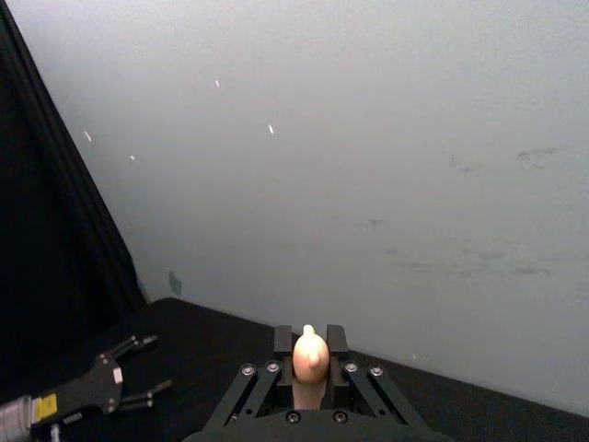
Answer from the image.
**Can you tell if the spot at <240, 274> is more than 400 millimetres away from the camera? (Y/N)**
Y

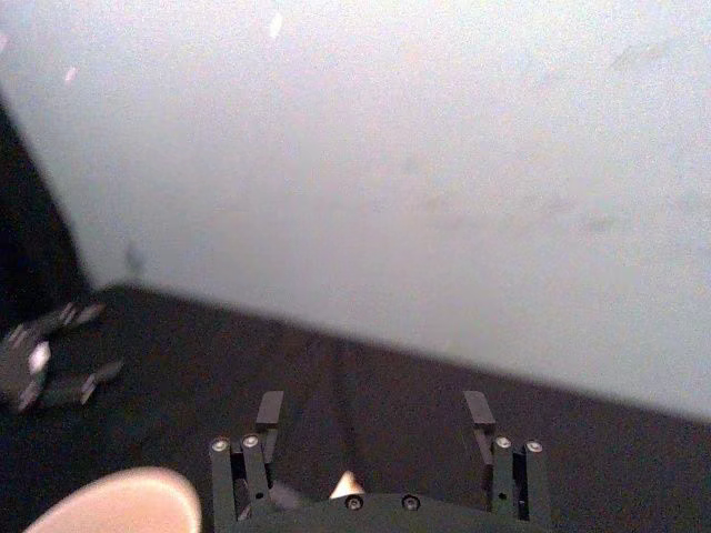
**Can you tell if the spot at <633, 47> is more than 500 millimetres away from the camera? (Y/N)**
N

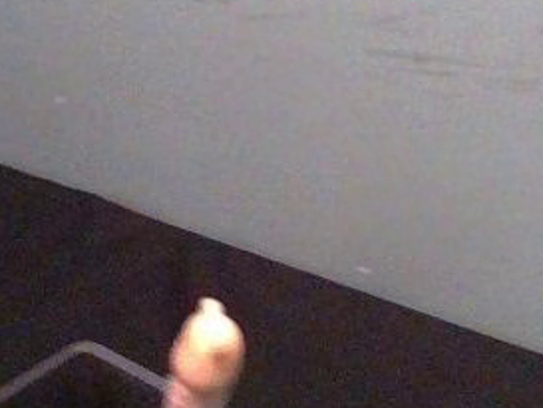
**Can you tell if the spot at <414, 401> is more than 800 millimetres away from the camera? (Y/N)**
N

